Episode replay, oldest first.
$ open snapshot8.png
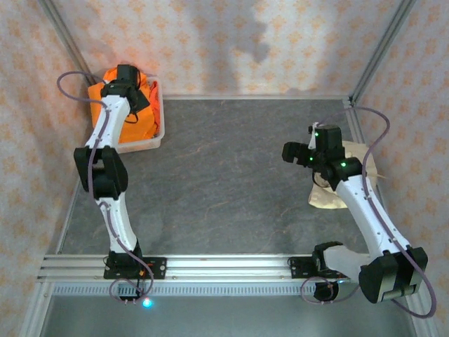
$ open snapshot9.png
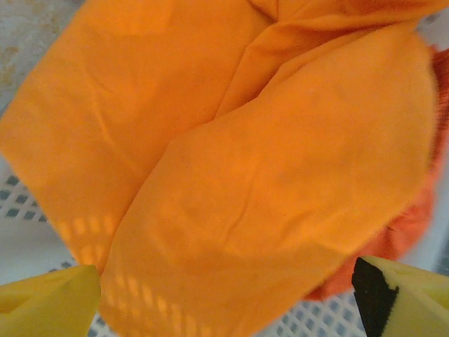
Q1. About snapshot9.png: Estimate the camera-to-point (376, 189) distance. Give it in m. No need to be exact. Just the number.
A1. 0.14

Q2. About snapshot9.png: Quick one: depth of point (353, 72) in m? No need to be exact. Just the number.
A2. 0.14

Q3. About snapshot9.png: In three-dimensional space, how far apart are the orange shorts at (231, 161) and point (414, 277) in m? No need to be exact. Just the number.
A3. 0.09

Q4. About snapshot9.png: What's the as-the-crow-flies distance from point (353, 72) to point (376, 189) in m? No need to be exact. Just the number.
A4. 0.06

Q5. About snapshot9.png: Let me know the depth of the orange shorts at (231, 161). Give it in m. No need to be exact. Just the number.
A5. 0.15

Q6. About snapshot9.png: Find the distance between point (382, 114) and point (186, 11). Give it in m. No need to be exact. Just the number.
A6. 0.14

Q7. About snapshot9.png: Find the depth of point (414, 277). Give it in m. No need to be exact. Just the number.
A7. 0.07

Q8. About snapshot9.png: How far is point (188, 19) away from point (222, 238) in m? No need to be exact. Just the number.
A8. 0.15

